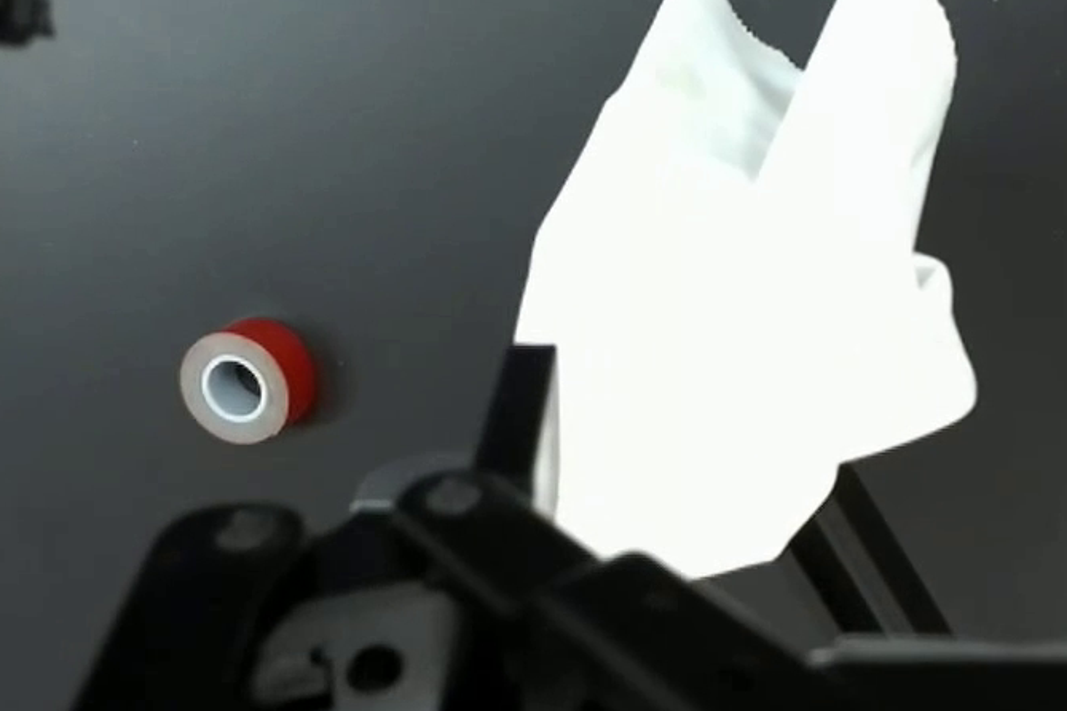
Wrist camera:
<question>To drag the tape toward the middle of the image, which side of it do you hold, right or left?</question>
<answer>right</answer>
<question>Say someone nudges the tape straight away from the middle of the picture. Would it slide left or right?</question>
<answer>left</answer>
